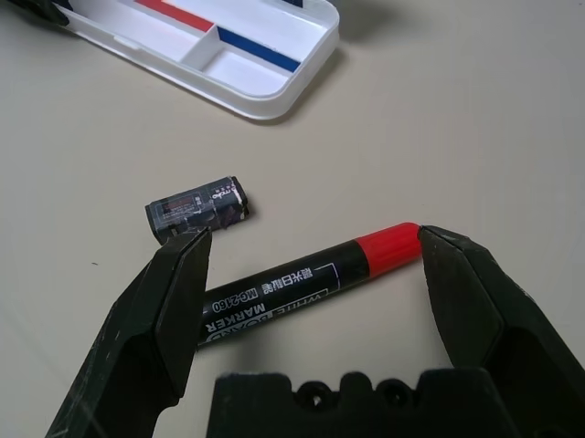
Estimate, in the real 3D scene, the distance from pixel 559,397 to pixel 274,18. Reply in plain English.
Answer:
In the real scene, pixel 559,397 and pixel 274,18 are separated by 24.4 centimetres, point to point.
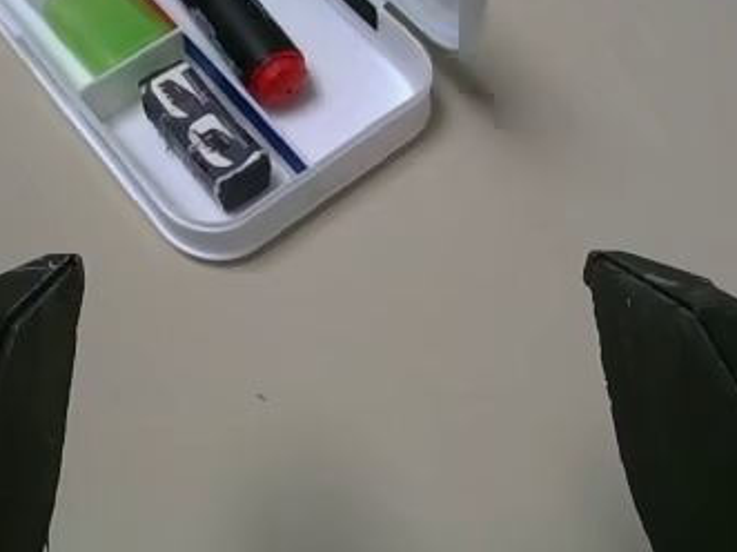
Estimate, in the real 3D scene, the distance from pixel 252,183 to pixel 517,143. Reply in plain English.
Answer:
In the real scene, pixel 252,183 and pixel 517,143 are separated by 7.4 centimetres, point to point.
